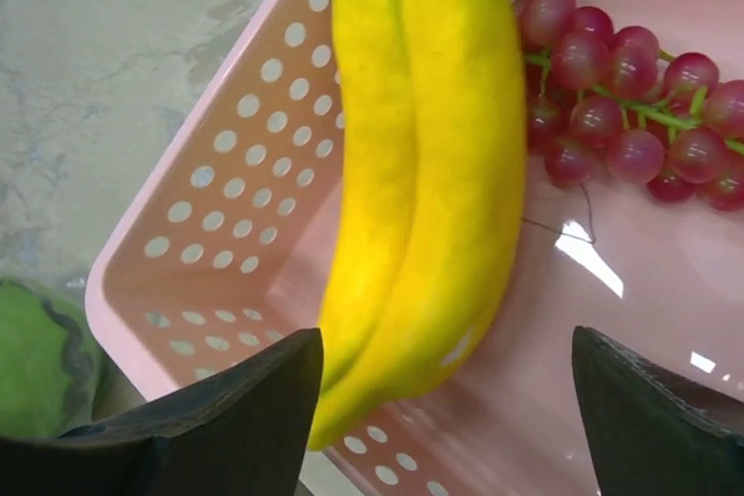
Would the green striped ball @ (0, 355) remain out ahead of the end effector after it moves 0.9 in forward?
yes
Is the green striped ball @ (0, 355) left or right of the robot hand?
left
